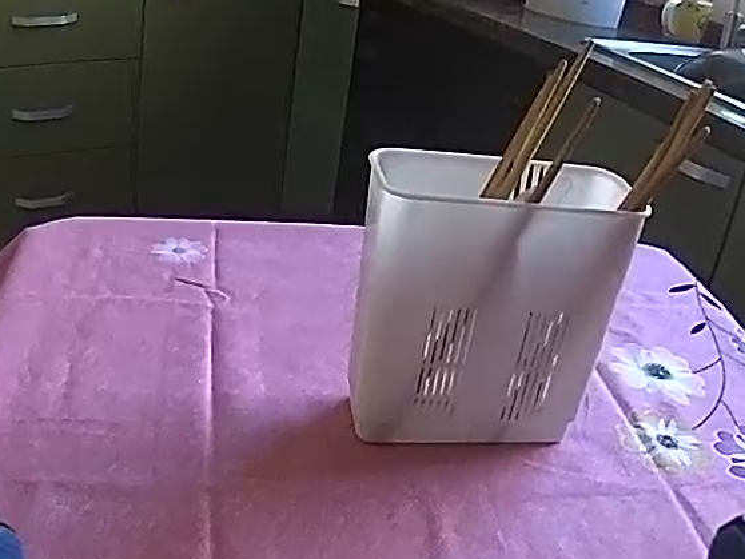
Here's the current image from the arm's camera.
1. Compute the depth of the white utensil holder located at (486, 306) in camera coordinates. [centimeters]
42.7
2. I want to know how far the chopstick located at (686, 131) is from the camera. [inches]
15.5
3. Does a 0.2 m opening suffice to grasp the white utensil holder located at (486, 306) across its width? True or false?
True
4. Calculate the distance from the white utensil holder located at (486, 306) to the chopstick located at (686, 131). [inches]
5.5
